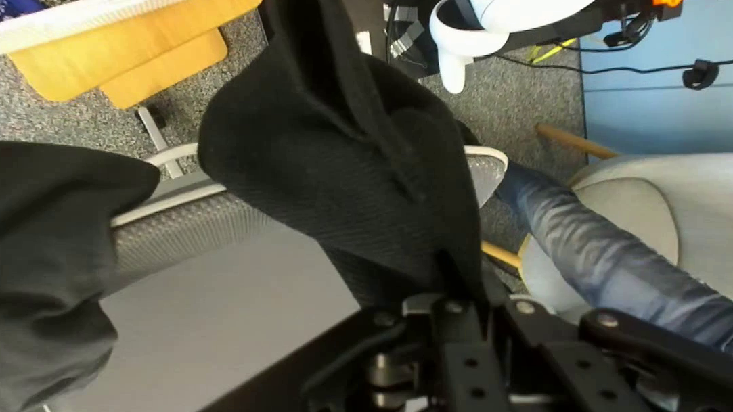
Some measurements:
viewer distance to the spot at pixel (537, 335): 4.6 in.
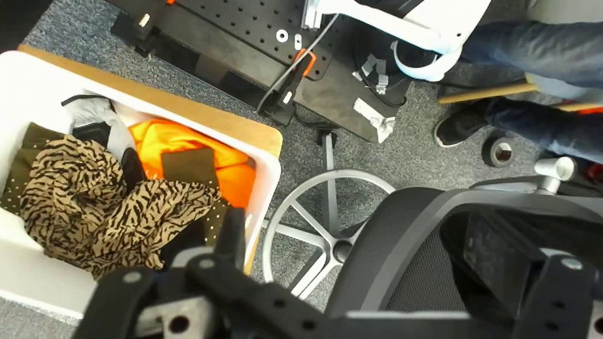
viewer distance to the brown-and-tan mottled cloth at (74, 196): 23.6 in.
